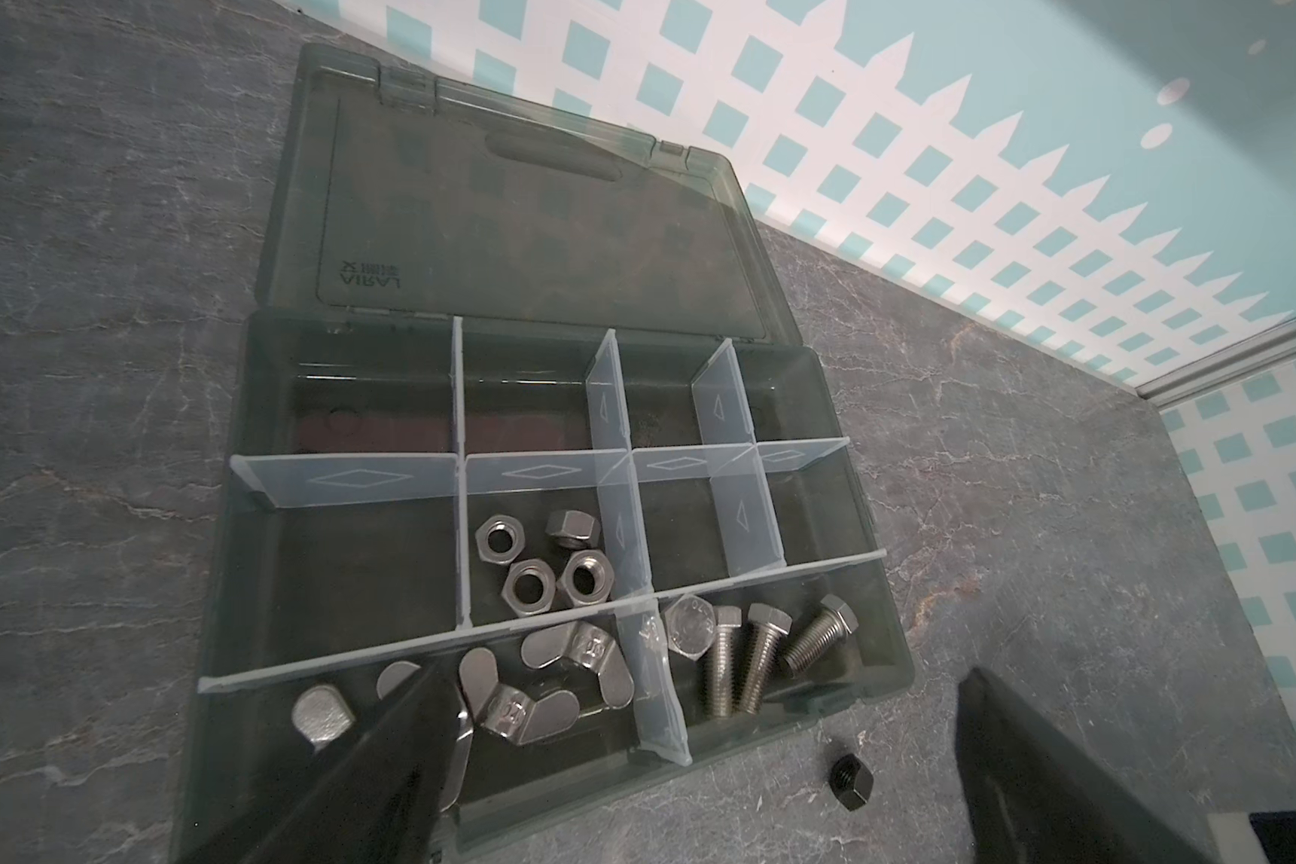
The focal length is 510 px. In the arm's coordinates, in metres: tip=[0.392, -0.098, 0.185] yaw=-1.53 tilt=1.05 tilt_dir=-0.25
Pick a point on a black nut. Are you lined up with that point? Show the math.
Black nut: at (849, 781)
Going straight down, the gripper lands at: (533, 712)
Offset right in the image ≈ 0.172 m
Offset up in the image ≈ -0.032 m
Image right, in the arm's axes = (cos(yaw), sin(yaw)) = (cos(-1.53), sin(-1.53)) = (0.041, -0.999)
Image up, in the arm's axes = (-sin(yaw), cos(yaw)) = (0.999, 0.041)
Move = offset right · image right + offset up · image up = 0.172 · (0.041, -0.999) + (-0.032) · (0.999, 0.041) = (-0.025, -0.173) m
Goal = tip + move = (0.392, -0.098) + (-0.025, -0.173) = (0.367, -0.271) m
Distance to move = √((-0.025)² + (-0.173)²) = 0.175 m
Lined up (within 0.02 m)? 0.175 ≥ 0.02, so no
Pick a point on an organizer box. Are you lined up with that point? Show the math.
Organizer box: at (343, 570)
Going straight down, the gripper lands at: (533, 712)
Offset right in the image ≈ -0.085 m
Offset up in the image ≈ 0.051 m
Image right, in the arm's axes = (cos(yaw), sin(yaw)) = (cos(-1.53), sin(-1.53)) = (0.041, -0.999)
Image up, in the arm's axes = (-sin(yaw), cos(yaw)) = (0.999, 0.041)
Move = offset right · image right + offset up · image up = -0.085 · (0.041, -0.999) + 0.051 · (0.999, 0.041) = (0.047, 0.087) m
Goal = tip + move = (0.392, -0.098) + (0.047, 0.087) = (0.439, -0.011) m
Distance to move = √(0.047² + 0.087²) = 0.099 m
Lined up (within 0.02 m)? 0.099 ≥ 0.02, so no
